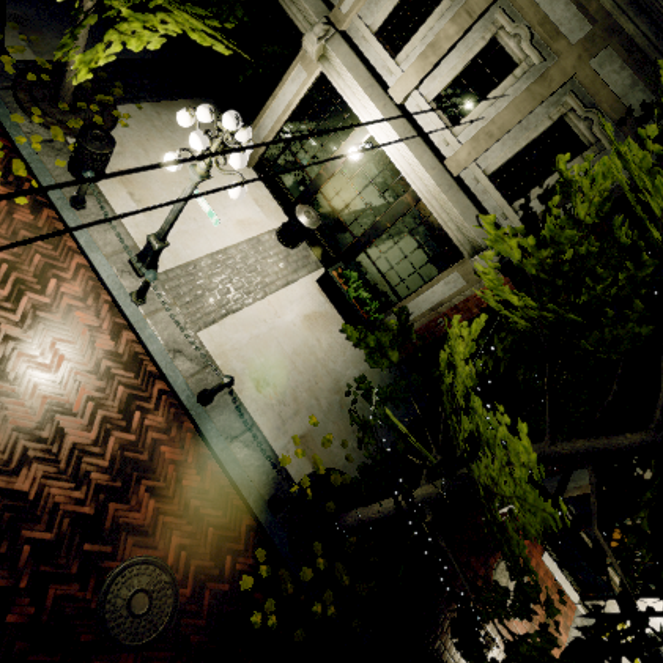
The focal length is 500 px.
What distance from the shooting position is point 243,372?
29.1ft

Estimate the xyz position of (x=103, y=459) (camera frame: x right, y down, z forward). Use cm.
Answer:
(-321, 176, 712)

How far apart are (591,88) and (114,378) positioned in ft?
26.5

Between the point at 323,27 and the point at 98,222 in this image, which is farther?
the point at 323,27

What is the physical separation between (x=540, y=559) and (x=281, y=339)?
23.5 feet

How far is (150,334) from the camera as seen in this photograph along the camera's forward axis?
811 cm

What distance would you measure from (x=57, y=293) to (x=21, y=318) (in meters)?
0.67

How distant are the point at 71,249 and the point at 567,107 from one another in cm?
801

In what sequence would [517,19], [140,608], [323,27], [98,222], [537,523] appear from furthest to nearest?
1. [323,27]
2. [517,19]
3. [140,608]
4. [537,523]
5. [98,222]

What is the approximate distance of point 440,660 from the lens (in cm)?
886

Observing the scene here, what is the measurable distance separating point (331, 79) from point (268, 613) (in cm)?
884

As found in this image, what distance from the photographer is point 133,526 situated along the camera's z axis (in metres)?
7.02

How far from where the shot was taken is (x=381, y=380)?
10.8 meters

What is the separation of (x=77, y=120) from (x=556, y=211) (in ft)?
28.1

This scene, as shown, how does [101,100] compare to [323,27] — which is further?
[101,100]

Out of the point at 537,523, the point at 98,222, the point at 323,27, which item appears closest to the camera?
the point at 98,222

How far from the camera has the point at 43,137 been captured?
842 cm

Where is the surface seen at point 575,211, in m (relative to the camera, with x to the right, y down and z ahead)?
(2.40, -1.20, 5.01)

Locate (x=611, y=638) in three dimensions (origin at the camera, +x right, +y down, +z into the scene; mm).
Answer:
(1705, 1859, 3403)

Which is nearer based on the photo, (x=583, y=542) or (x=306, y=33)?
(x=583, y=542)

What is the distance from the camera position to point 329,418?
9.56m

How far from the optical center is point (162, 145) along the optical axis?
9980 millimetres

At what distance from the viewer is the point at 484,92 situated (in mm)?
7815
